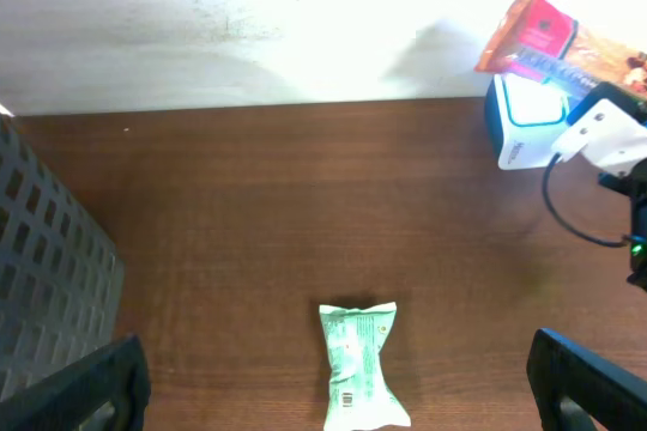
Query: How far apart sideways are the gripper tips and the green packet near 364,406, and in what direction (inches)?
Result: 0.9 inches to the right
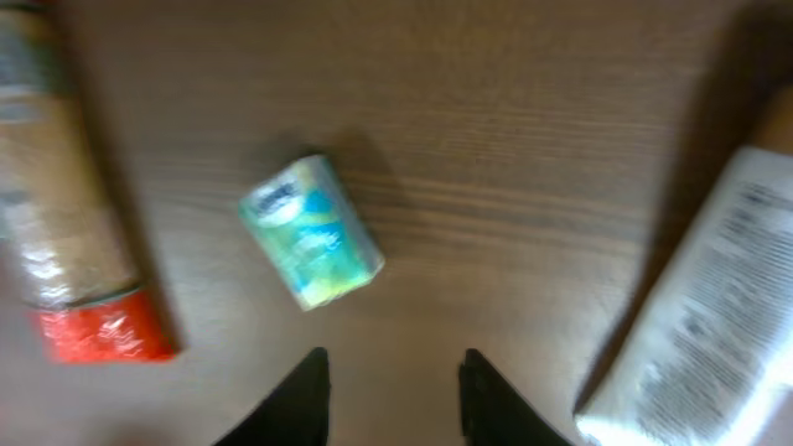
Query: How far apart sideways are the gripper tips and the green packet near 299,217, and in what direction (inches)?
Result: 2.0 inches to the left
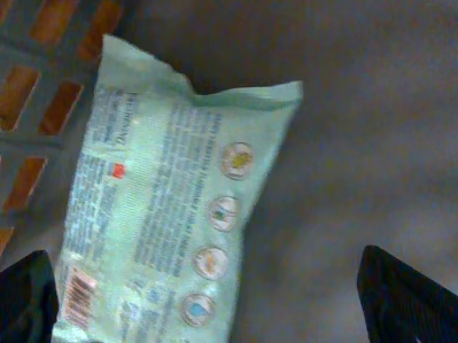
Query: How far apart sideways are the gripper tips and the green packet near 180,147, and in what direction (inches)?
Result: 0.4 inches to the left
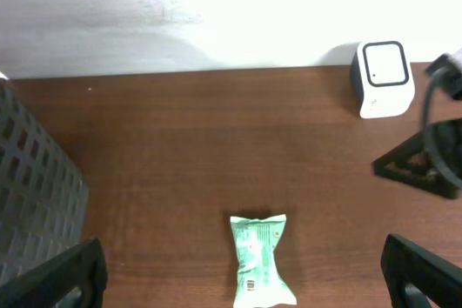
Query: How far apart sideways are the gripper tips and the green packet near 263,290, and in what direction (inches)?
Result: 0.9 inches to the right
